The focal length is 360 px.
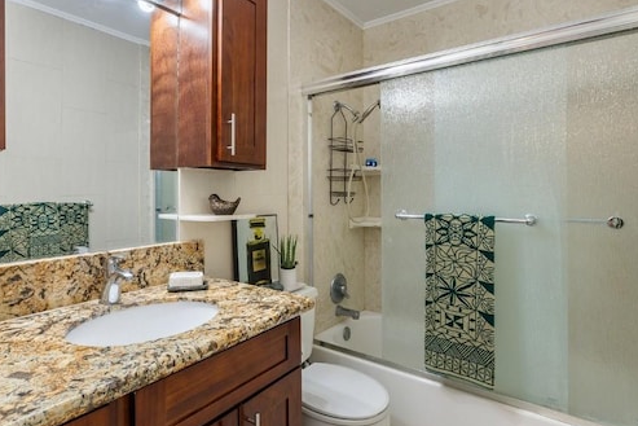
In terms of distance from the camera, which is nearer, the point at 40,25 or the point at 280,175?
the point at 40,25

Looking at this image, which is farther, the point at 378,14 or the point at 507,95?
the point at 378,14

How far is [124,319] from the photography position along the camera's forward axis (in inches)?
42.1

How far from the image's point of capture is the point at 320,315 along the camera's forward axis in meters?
2.28

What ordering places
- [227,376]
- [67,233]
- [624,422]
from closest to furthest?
[227,376]
[67,233]
[624,422]

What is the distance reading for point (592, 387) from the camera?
1544mm

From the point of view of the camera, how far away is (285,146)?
2.05 m

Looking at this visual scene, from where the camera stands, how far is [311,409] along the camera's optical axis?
4.76 feet

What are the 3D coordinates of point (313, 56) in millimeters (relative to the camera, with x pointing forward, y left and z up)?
(2213, 39, 987)

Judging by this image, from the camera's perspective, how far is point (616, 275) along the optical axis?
148 cm

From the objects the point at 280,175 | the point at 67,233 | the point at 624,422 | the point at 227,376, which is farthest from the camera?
the point at 280,175

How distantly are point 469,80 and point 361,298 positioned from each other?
1.59m

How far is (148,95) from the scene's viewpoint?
1.32m

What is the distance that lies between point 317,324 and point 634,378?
4.68 ft

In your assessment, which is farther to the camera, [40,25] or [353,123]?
[353,123]

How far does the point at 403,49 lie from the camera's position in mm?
2597

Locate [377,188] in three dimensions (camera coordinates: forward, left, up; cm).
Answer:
(265, -41, 18)

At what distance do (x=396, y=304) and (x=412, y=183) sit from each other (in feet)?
2.11

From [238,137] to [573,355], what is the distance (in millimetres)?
1609

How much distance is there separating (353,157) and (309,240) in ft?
2.47

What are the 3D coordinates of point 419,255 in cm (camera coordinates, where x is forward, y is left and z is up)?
(189, -50, -21)

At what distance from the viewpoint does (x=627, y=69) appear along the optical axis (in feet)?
4.60

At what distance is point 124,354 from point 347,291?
73.1 inches
